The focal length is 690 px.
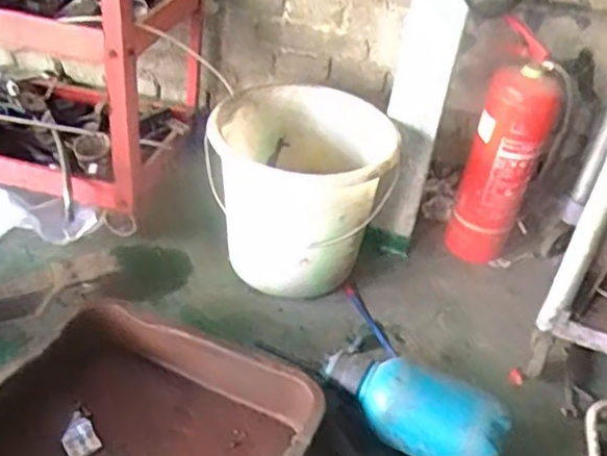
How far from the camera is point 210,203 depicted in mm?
1373

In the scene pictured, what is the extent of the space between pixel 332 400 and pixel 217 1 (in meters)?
0.81

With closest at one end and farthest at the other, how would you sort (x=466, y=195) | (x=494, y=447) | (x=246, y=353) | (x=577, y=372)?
1. (x=494, y=447)
2. (x=246, y=353)
3. (x=577, y=372)
4. (x=466, y=195)

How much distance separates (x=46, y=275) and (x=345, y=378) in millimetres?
510

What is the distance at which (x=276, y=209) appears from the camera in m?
1.19

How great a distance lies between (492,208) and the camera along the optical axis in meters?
1.36

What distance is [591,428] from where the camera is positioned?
101.7 centimetres

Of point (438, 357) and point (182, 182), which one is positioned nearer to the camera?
point (438, 357)

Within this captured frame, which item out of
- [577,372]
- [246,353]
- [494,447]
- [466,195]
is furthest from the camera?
[466,195]

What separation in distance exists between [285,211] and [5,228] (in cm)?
55.3

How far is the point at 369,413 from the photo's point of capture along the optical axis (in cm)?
100.6

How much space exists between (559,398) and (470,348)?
17.1 centimetres

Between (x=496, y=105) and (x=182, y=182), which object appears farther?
(x=182, y=182)

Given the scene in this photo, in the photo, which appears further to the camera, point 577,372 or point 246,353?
point 577,372

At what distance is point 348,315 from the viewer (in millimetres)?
1262

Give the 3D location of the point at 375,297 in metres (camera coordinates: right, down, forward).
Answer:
(0.137, 0.132, 1.312)

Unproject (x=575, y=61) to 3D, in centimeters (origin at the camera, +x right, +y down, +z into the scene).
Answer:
(52.9, -32.3, 134.4)

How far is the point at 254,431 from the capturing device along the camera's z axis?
1049mm

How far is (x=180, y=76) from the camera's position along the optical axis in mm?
1480

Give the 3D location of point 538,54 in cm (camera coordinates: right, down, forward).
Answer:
(41.5, -30.6, 121.8)

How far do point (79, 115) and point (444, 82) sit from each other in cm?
81.4

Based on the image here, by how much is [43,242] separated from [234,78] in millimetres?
516

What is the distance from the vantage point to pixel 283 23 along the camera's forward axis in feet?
4.74
